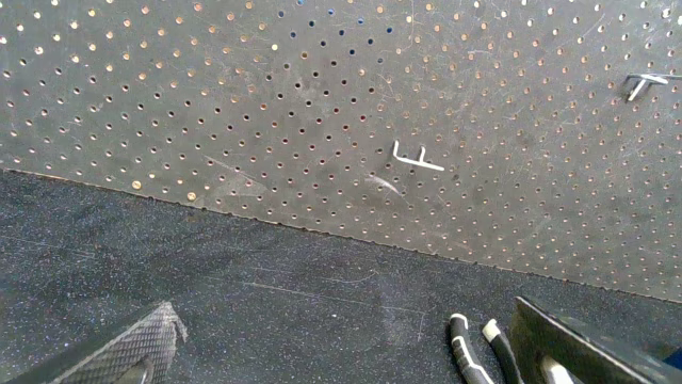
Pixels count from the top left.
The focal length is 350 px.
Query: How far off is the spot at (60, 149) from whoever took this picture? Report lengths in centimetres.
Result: roughly 32.0 centimetres
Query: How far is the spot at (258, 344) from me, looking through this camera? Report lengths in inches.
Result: roughly 9.8 inches
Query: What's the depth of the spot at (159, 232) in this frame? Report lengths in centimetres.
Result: roughly 31.2 centimetres
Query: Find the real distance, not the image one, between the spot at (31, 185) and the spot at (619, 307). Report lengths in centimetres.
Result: roughly 64.5 centimetres
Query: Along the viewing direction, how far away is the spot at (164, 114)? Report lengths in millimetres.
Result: roughly 311 millimetres
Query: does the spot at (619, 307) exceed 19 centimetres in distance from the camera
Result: yep
